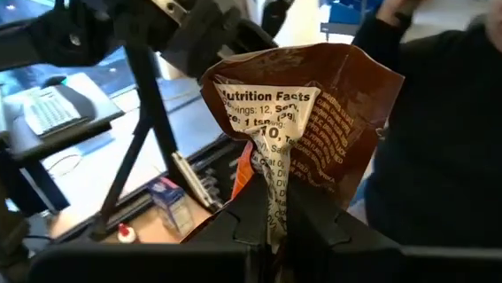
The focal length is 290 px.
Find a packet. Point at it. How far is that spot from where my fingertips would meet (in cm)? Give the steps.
Where the fingertips would meet: pixel (272, 187), depth ≈ 11.0 cm
Packet: pixel (301, 99), depth ≈ 8.6 cm
Forward = object depth − fingertip depth = 8.6 − 11.0 = -2.4 cm
Right of the fingertips ≈ 0.6 cm
Down from the fingertips ≈ -3.0 cm
Distance = √(forward² + right² + down²) = √((-2.4)² + 0.6² + (-3.0)²) = 3.9 cm
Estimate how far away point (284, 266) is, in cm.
8.6
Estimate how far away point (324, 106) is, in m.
0.09
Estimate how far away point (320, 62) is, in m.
0.09
